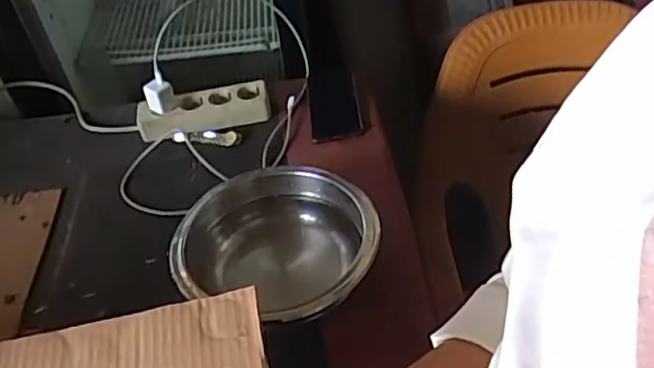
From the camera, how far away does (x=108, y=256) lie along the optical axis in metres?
0.795

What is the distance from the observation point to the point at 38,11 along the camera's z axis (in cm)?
105.6

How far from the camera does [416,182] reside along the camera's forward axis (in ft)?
3.718

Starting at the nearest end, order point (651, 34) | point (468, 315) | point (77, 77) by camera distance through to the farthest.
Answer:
point (651, 34), point (468, 315), point (77, 77)

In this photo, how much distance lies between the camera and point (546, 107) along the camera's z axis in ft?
3.829

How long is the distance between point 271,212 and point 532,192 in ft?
1.762

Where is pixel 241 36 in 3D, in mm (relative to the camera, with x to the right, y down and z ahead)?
(-169, -293, 1252)

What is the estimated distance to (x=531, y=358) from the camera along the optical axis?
258 mm

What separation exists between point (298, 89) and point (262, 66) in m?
0.269

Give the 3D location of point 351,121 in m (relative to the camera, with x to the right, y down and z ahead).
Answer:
(0.041, -0.104, 1.042)

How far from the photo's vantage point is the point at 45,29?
1.074 m

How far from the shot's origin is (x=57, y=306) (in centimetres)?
74.8

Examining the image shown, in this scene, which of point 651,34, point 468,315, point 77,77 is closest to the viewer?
point 651,34

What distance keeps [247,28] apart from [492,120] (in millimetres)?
515

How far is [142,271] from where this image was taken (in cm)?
78.3

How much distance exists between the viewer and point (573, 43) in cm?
116.6

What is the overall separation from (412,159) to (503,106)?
19.9 centimetres

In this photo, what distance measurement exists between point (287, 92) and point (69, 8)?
1.419ft

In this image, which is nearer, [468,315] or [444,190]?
[468,315]

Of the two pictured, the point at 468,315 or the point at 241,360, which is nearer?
the point at 468,315

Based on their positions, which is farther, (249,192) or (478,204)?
(478,204)

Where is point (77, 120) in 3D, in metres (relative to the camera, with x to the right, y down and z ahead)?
(-0.403, -0.103, 1.020)
